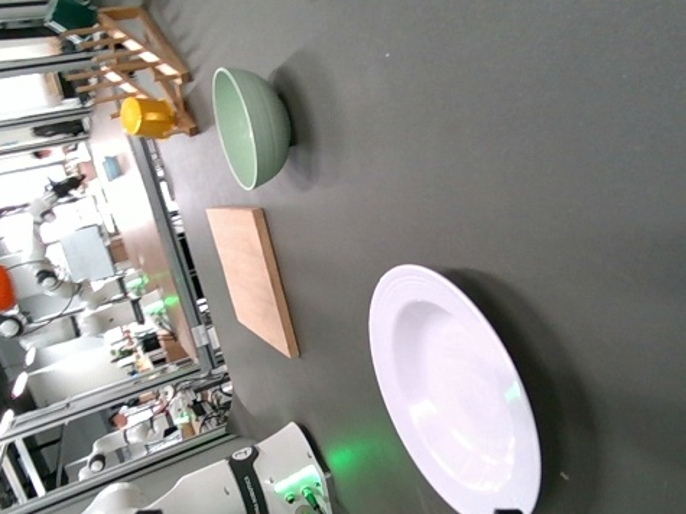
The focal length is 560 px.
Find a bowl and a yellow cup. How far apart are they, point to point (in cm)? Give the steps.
Bowl: pixel (253, 123), depth ≈ 56.8 cm
Yellow cup: pixel (143, 116), depth ≈ 97.9 cm
Difference in the image plane ≈ 31.7 cm
Depth difference = 97.9 − 56.8 = 41.1 cm
Distance = √(difference in the image plane² + depth difference²) = √(31.7² + 41.1²) = 51.9 cm
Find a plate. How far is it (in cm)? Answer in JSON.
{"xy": [455, 397], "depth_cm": 47.3}
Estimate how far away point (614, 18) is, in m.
0.254
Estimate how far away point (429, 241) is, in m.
0.450
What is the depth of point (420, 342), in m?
0.487
